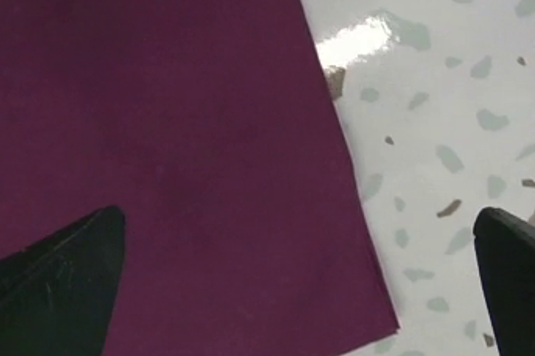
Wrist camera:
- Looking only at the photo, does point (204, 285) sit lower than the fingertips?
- Yes.
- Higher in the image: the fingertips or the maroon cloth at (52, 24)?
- The maroon cloth at (52, 24).
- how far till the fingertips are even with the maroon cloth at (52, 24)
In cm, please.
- ~10.1 cm.
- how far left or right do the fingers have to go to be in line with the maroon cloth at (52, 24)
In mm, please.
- Left: 94 mm.
